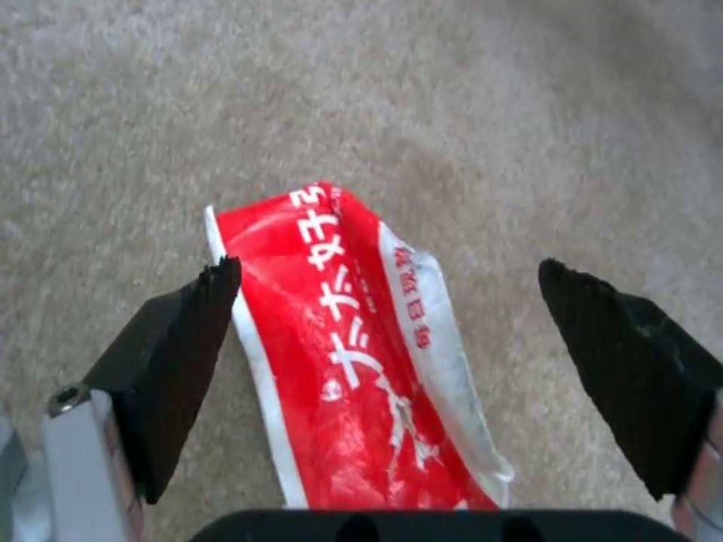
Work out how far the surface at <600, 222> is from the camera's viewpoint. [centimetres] ~29.8 centimetres
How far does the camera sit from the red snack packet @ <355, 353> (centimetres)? ~17.0 centimetres
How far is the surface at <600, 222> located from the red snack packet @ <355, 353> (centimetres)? ~24.5 centimetres
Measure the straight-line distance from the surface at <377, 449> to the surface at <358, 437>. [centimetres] ~0.9 centimetres
